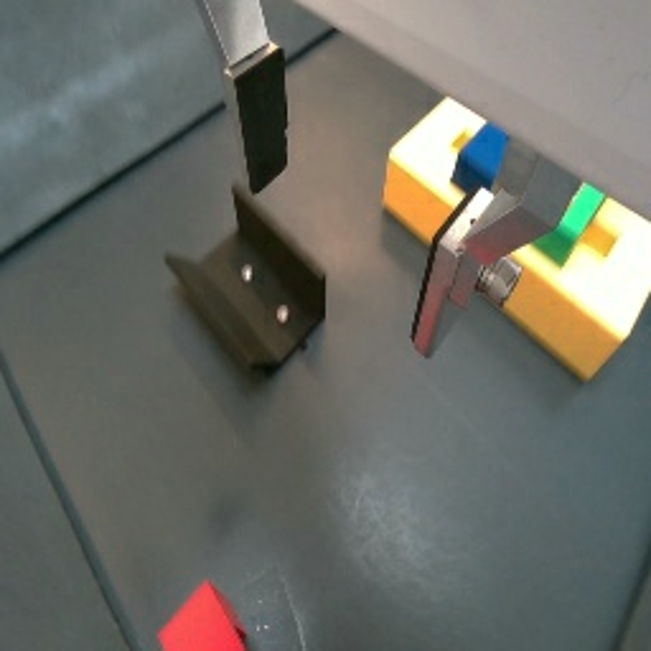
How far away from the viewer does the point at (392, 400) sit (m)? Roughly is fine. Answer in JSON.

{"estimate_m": 0.33}

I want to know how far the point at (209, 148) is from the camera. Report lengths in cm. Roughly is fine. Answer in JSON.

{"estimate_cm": 47}

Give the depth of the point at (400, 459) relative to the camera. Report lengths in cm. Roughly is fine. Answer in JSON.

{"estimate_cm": 31}

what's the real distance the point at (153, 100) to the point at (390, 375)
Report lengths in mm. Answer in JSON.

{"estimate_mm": 359}

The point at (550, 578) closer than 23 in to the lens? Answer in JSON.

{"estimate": true}

